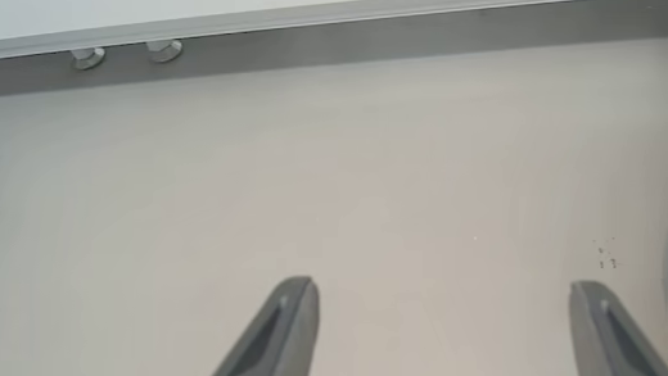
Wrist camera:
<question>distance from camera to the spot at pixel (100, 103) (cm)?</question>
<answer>71.2 centimeters</answer>
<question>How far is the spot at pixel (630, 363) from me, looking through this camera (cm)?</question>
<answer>8.3 centimeters</answer>
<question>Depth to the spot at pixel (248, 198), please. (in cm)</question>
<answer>56.6 centimeters</answer>
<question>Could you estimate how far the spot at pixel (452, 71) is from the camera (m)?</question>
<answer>0.614 meters</answer>
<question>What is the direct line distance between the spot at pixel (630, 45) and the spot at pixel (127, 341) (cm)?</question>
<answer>51.3 centimeters</answer>
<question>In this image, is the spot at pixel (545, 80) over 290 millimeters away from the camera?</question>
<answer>yes</answer>
